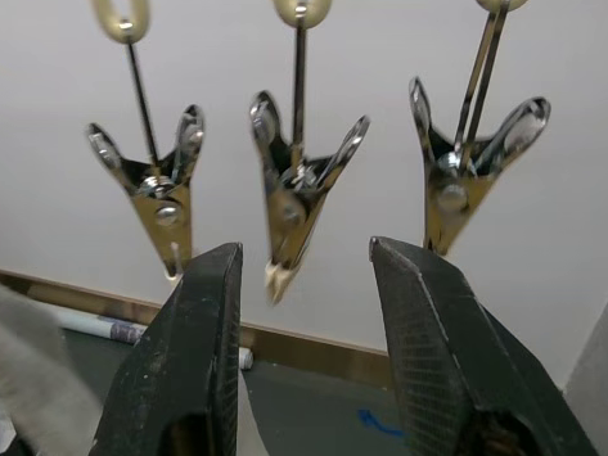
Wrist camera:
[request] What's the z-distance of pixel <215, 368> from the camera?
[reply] ~6.6 cm
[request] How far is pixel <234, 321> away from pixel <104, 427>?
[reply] ~2.6 cm
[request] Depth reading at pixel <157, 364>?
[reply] ~6.6 cm
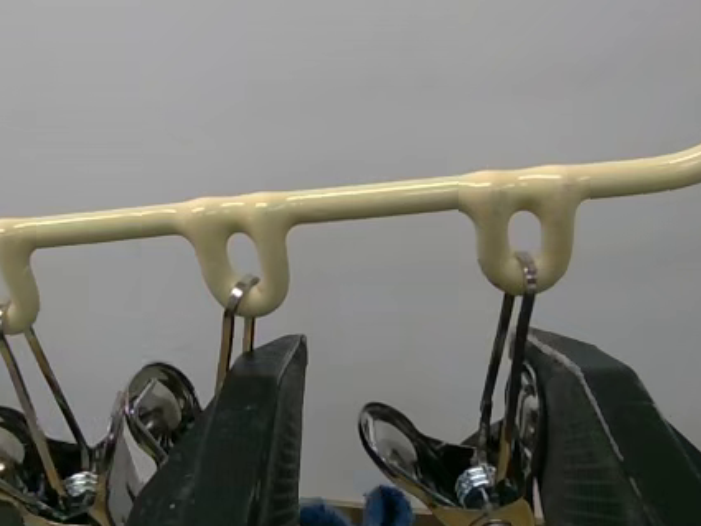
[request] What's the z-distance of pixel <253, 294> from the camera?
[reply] ~12.6 cm
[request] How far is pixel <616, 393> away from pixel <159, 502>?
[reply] ~5.3 cm
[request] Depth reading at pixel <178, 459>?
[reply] ~6.9 cm
